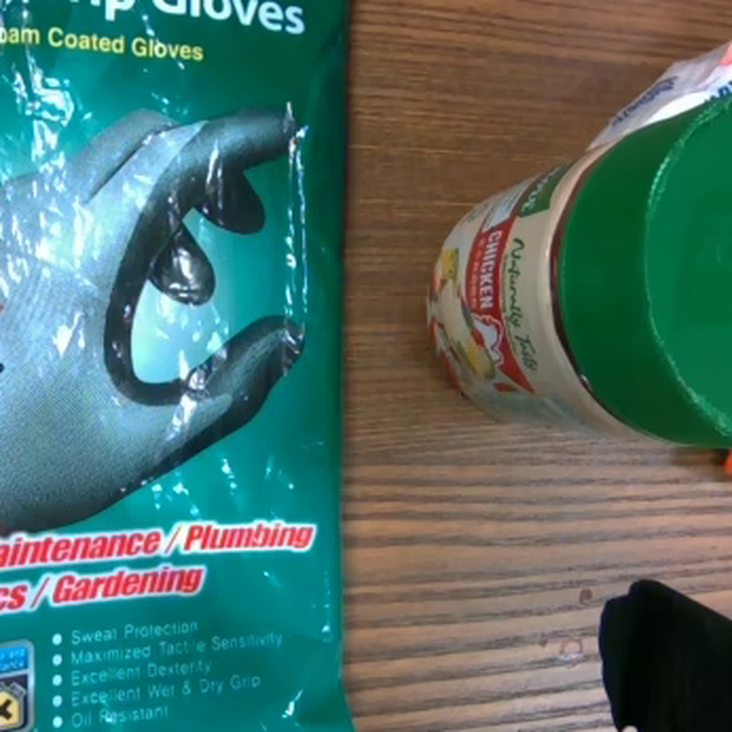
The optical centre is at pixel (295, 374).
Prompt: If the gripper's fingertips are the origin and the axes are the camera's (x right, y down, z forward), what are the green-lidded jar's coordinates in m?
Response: (0.068, -0.048, 0.021)

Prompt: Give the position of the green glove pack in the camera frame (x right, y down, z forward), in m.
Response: (-0.055, -0.048, 0.155)

